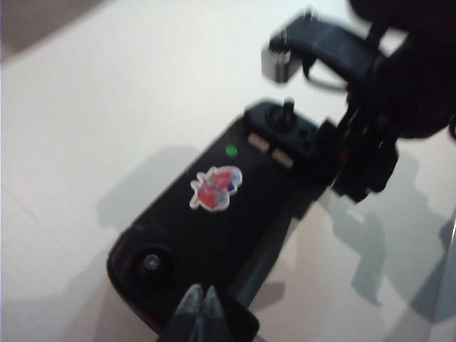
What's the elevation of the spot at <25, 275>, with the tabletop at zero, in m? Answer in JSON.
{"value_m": 0.000}
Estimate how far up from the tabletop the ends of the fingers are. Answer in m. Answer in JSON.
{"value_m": 0.145}
